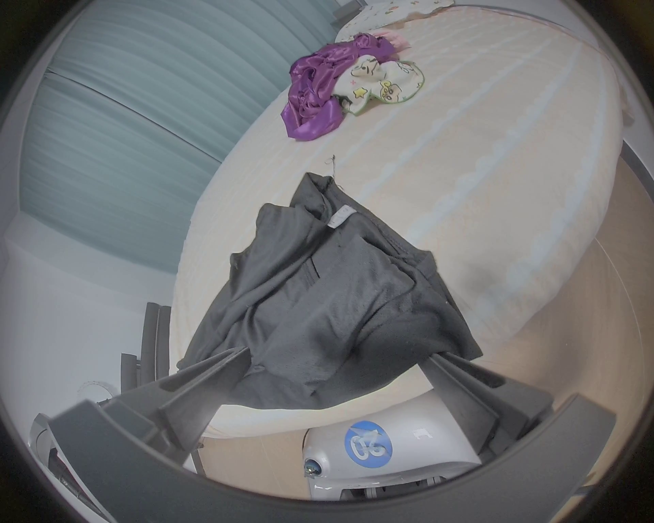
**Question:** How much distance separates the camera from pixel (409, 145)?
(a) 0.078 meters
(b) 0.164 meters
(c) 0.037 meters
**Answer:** (b)

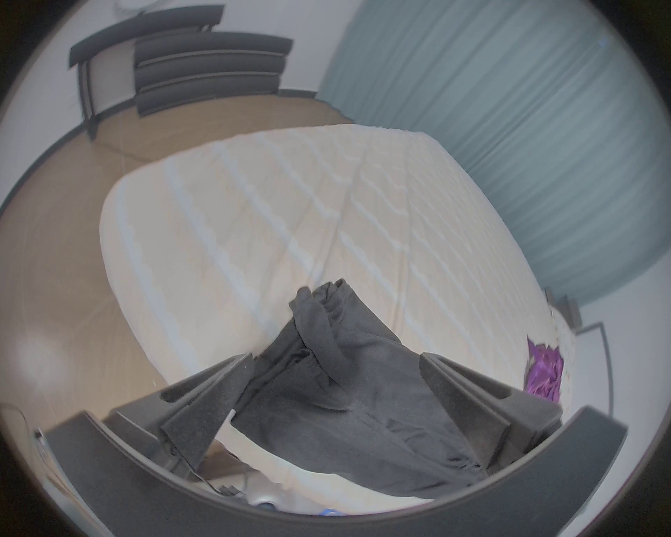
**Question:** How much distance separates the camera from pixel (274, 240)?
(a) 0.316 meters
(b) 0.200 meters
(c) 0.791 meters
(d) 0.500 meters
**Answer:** (b)

